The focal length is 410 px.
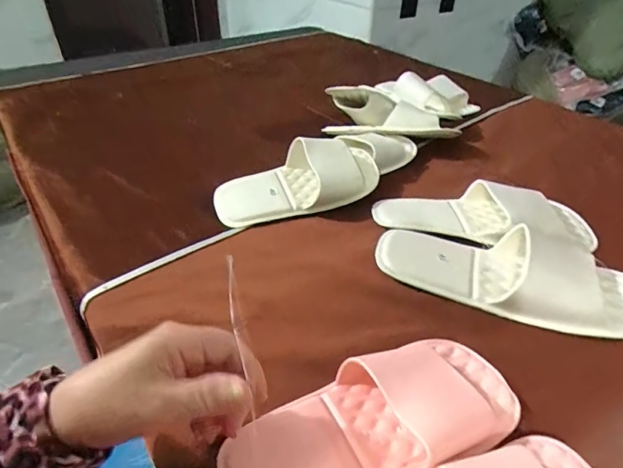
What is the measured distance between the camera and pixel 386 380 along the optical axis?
30.7 cm

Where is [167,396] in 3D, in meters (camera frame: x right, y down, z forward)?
(-0.082, 0.093, 0.237)

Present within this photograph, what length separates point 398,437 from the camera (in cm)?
30.8

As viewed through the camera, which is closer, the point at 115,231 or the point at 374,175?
the point at 374,175

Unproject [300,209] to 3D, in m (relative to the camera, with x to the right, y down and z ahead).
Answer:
(-0.015, -0.032, 0.545)

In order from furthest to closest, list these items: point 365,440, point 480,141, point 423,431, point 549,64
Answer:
point 549,64 → point 480,141 → point 365,440 → point 423,431

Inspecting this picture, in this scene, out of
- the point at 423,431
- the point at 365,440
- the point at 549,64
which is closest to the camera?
the point at 423,431

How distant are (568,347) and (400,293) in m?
0.163

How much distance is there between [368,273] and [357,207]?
0.460 feet

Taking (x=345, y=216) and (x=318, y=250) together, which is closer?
(x=318, y=250)

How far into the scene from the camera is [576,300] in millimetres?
407

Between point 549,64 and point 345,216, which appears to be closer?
point 345,216

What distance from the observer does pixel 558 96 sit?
80.41 inches

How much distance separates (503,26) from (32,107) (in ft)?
7.101

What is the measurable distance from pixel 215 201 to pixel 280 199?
8.5 centimetres

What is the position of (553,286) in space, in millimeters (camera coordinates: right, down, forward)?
(244, 53, 415)

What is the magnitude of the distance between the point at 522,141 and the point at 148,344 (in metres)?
0.662

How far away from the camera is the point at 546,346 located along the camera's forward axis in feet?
1.294

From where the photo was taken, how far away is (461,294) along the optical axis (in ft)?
1.417

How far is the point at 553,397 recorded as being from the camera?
35.8 cm

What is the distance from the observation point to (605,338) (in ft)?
1.303

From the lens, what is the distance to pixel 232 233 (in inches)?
20.44

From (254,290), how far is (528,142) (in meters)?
0.528
